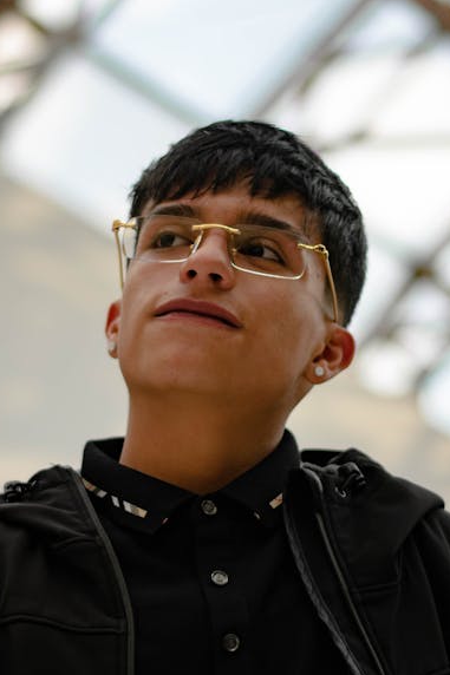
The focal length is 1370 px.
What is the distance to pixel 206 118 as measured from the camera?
32.0 feet

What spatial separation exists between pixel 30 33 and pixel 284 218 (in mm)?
7415

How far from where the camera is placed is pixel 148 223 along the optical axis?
1.94 meters

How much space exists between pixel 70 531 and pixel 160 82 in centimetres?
803

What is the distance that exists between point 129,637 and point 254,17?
8.29 metres

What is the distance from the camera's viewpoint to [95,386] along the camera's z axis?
6.75 meters

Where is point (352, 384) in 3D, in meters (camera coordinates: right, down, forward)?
(0.73, 0.27, 7.84)

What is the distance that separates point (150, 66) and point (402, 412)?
3103 mm

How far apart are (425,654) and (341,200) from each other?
2.33 ft

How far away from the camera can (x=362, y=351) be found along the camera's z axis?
39.5 ft

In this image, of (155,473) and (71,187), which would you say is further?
(71,187)

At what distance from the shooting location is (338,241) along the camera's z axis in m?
1.97

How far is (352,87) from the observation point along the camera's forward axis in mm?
10066

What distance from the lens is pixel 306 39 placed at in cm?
964

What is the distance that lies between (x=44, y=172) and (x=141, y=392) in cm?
822

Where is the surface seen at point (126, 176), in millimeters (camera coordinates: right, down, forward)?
(-721, -1186, 10013)

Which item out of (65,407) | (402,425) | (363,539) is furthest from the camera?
(402,425)

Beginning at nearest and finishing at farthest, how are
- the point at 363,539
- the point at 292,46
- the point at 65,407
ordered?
the point at 363,539
the point at 65,407
the point at 292,46

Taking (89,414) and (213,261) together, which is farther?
(89,414)

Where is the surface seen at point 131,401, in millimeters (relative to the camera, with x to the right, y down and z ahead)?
(-126, 87, 1843)

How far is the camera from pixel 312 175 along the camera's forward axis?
6.51 feet

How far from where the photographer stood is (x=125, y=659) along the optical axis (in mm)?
1530

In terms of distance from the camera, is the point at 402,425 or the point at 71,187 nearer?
the point at 402,425
